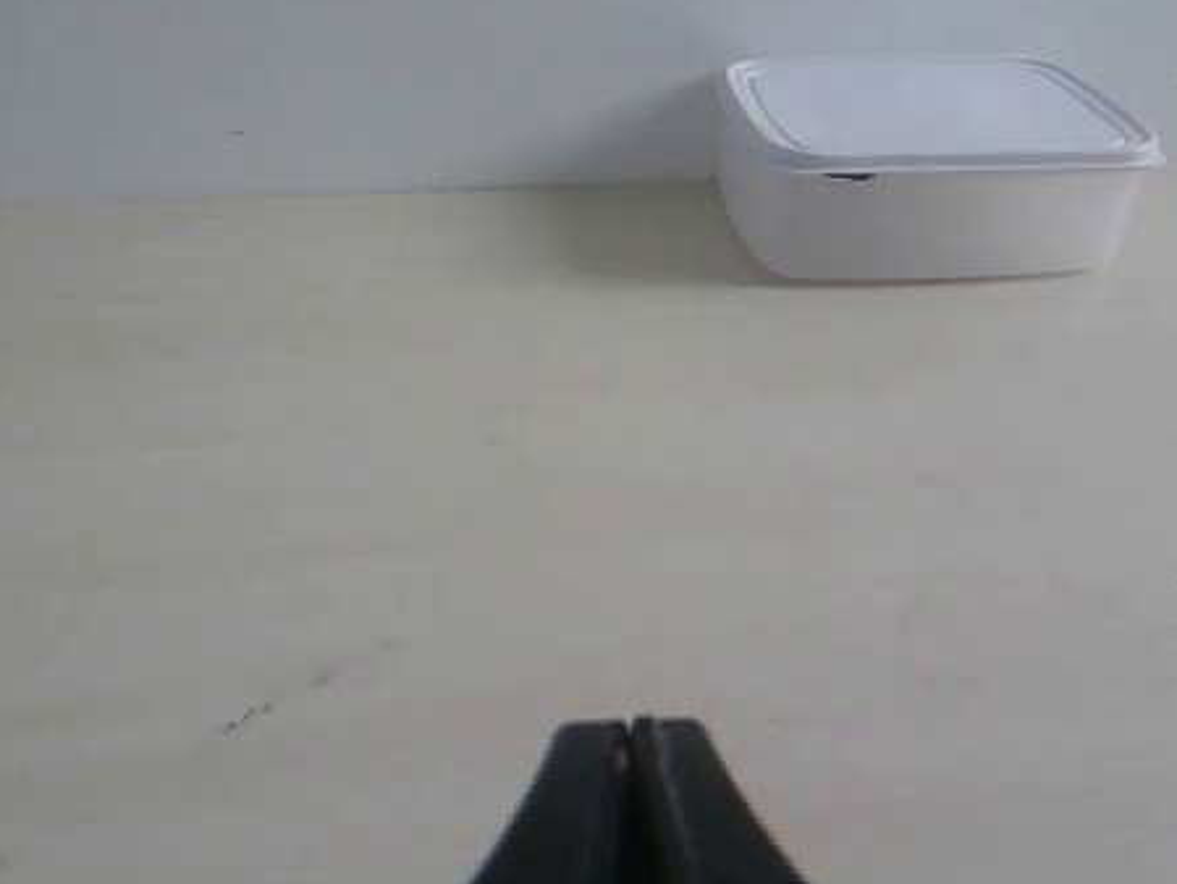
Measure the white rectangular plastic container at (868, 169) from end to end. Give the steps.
Physical size: about 18.8 cm
Edge pixels: (722, 169), (1146, 169)
Size in pixels = 1146 - 722 = 424 px
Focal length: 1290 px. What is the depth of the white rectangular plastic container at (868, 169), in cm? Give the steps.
Distance from the camera = focal length * physical size / size in pixels = 1290 * 18.8 / 424 = 57.2 cm
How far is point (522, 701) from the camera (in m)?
0.37
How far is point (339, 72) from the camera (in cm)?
60.8
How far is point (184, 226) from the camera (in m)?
0.61
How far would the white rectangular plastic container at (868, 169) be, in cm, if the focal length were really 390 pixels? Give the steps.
Distance from the camera = focal length * physical size / size in pixels = 390 * 18.8 / 424 = 17.3 cm
